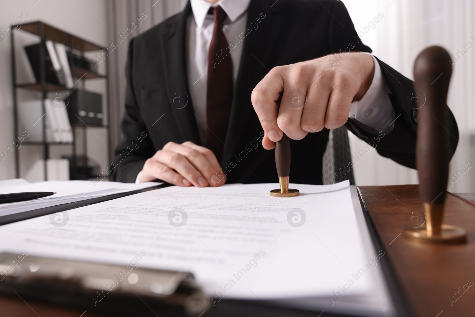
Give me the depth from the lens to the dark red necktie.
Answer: around 72.8 centimeters
